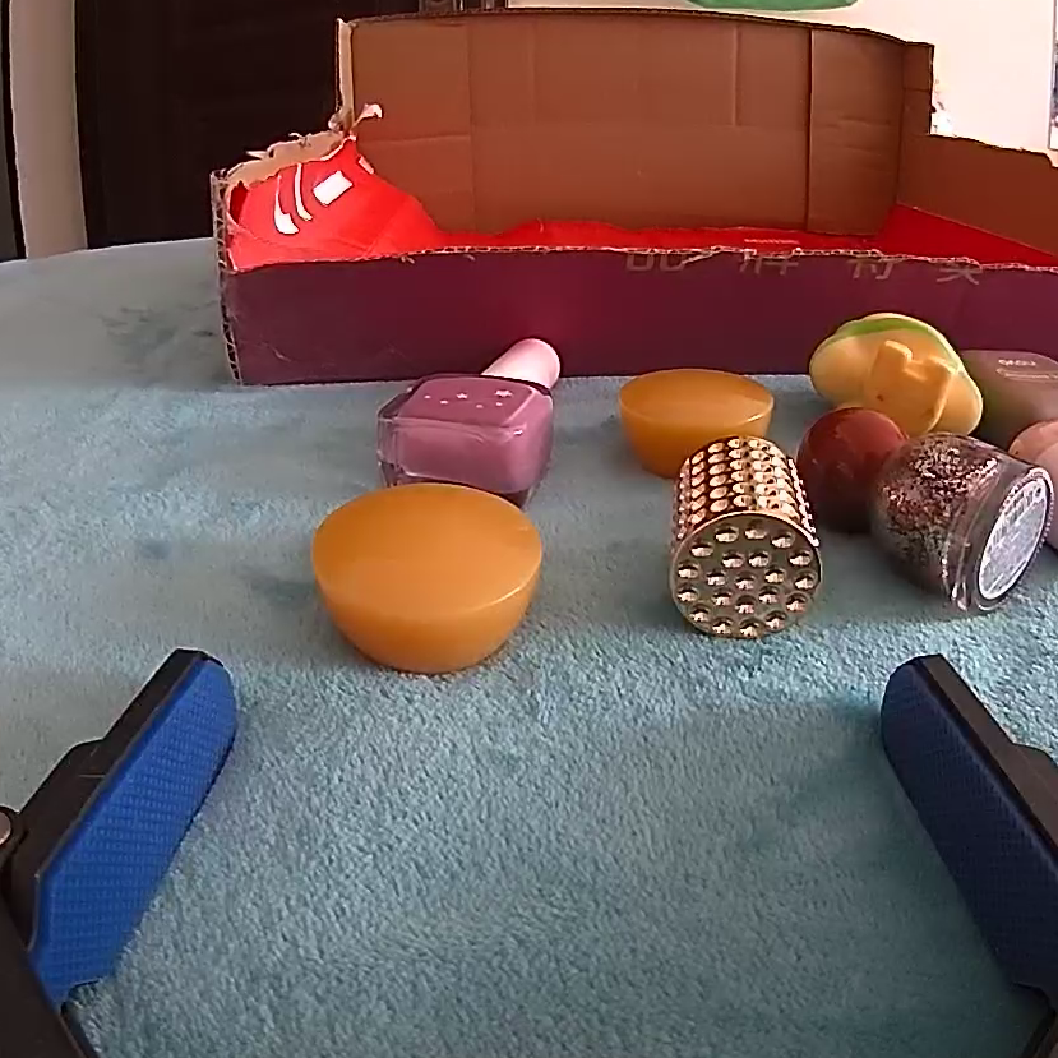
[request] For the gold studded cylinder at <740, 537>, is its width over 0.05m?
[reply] Nope.
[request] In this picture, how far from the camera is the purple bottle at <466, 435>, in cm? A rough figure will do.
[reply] ~16cm.
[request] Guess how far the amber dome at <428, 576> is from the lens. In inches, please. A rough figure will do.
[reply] ~5in.
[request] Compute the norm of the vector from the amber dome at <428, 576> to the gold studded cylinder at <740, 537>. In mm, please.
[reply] ~49mm.
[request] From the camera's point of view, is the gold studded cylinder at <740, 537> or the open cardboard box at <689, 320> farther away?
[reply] The open cardboard box.
